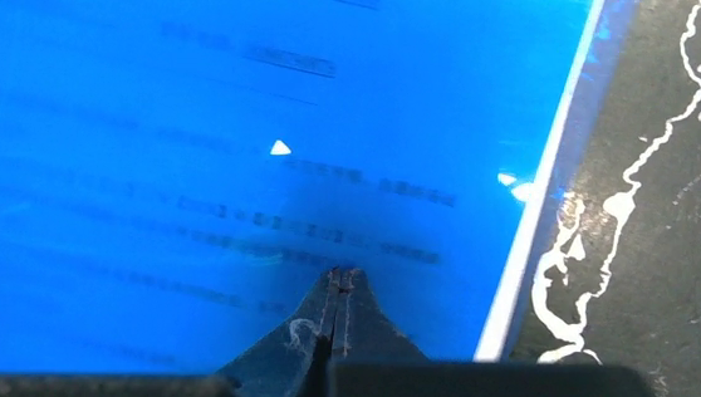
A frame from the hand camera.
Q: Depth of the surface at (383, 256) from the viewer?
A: Maybe 14.7 centimetres.
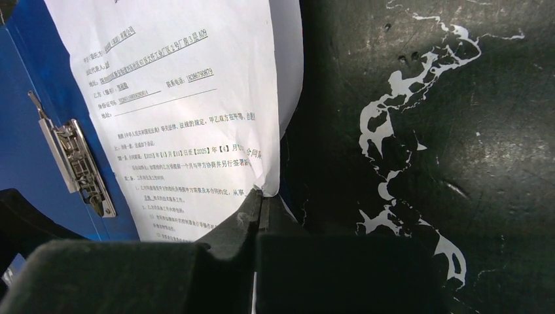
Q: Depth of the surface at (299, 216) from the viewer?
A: Maybe 17.4 centimetres.
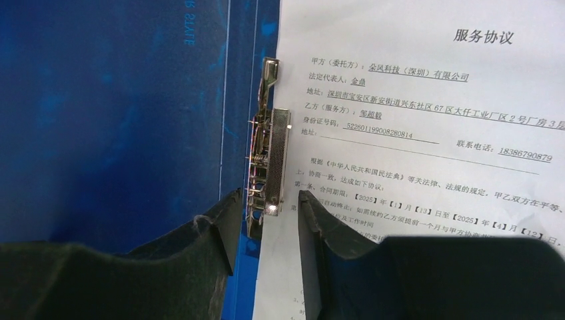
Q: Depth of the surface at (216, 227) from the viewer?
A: Maybe 9.4 centimetres.
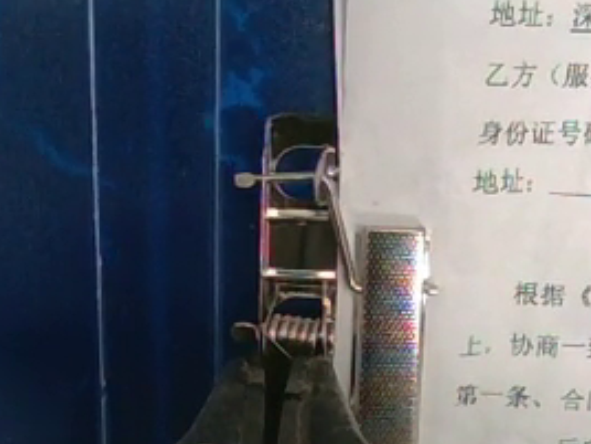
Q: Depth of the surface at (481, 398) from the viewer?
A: Maybe 15.8 centimetres.
